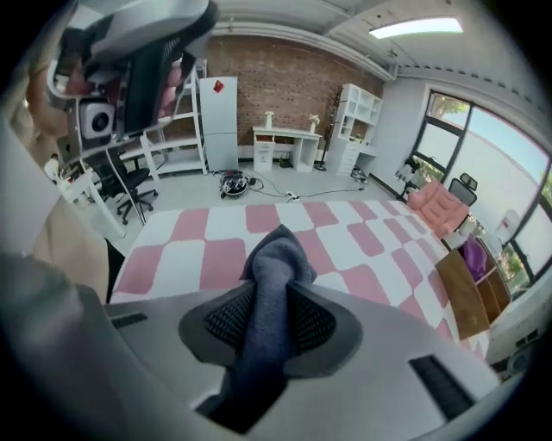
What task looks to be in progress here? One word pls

Folding

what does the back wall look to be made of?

It looks like it's made of brick.

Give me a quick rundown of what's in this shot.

A gripper holds a dark piece of fabric over a pink and white checkered surface, with another gripper device at upper left and a room with white furniture, a pink chair and large windows behind.

How far away from the viewer does pixel (x=350, y=123) sit? (Unit: cm) Roughly is fine.

around 221 cm

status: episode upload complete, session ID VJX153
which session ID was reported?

Session ID VJX153

Could you figure out which of the checkered table seen at (x=216, y=232) and pixel (x=352, y=207) is farther away?

pixel (x=352, y=207)

How far back from the lens is pixel (x=347, y=122)? (Unit: cm) Roughly is fine.

around 222 cm

